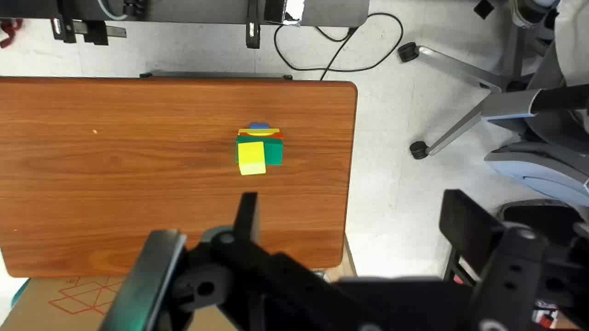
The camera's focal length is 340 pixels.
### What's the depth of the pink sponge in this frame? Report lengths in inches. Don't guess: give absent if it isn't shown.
absent

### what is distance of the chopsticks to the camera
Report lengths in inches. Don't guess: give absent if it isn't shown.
absent

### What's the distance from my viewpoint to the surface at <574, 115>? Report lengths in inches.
28.4 inches.

